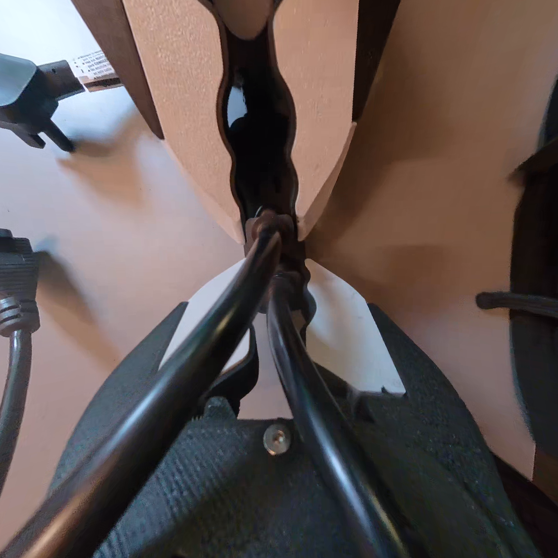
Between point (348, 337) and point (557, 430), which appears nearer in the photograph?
point (348, 337)

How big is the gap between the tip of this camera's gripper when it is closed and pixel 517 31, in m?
0.218

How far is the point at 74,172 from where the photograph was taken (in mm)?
160

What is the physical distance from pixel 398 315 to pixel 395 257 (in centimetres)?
4.4

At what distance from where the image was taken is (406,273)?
0.174 m

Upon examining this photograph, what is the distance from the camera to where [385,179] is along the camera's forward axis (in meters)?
0.165

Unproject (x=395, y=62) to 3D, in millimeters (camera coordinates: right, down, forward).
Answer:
(77, -143, 155)

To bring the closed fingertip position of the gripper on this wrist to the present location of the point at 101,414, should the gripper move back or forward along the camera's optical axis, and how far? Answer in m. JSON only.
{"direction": "back", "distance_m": 0.087}

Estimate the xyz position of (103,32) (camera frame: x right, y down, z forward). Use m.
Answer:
(-0.053, -0.074, 0.070)

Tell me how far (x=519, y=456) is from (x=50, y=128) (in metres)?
0.414

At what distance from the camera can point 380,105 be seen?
15.8 centimetres

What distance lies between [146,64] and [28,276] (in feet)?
0.498

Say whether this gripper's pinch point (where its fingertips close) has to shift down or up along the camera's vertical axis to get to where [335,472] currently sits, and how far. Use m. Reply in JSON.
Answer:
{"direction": "down", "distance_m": 0.046}

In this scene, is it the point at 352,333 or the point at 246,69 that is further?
the point at 246,69

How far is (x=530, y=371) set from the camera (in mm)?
176

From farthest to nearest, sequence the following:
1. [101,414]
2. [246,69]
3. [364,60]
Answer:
[246,69], [364,60], [101,414]

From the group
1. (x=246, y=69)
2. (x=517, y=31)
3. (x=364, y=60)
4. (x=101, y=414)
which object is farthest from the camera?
(x=517, y=31)

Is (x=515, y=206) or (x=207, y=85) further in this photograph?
(x=515, y=206)

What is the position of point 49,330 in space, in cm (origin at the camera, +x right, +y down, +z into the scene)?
(-17.0, 3.8, 17.4)

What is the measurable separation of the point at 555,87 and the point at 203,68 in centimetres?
23.2

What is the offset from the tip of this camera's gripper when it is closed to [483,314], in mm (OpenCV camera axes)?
(157, 36, 35)

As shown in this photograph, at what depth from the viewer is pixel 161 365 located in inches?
2.72

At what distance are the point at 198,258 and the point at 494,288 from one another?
0.730 ft

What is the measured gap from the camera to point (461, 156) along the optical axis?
16.3 cm

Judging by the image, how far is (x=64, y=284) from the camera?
16.9 centimetres

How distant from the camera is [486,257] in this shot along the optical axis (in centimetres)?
17.4

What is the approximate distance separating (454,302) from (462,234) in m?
0.051
